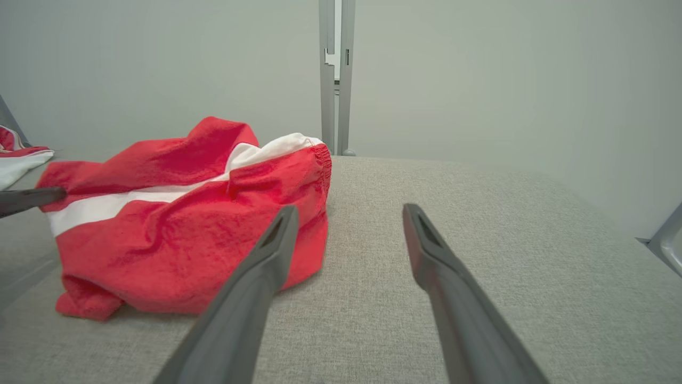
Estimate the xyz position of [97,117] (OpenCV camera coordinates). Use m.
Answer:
(-0.711, -0.219, 0.739)

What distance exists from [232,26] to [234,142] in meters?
0.542

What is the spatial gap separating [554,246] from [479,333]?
290 mm

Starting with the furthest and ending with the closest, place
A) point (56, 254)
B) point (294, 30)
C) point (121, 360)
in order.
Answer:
point (294, 30)
point (56, 254)
point (121, 360)

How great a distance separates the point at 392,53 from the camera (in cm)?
63.0

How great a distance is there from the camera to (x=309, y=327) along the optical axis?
190 millimetres

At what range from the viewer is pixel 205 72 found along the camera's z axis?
2.187 ft

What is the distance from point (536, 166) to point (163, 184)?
896 millimetres

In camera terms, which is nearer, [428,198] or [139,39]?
[428,198]

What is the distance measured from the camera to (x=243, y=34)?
0.617 m

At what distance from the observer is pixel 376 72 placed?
0.655 m

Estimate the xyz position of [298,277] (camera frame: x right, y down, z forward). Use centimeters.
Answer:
(-3.4, 6.9, 21.2)

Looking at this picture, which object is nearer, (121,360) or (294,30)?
(121,360)

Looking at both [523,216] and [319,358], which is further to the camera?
[523,216]

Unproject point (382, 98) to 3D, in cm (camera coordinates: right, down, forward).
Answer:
(11.1, -24.4, 68.8)

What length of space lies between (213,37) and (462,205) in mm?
671

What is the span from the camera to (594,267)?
248 mm

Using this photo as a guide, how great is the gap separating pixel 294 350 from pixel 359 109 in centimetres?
63.1

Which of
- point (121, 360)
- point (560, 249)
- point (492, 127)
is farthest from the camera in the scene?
point (492, 127)

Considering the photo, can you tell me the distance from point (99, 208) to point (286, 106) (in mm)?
560

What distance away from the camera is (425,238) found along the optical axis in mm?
87

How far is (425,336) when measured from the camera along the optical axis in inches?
7.39

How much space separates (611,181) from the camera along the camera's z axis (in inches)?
29.87
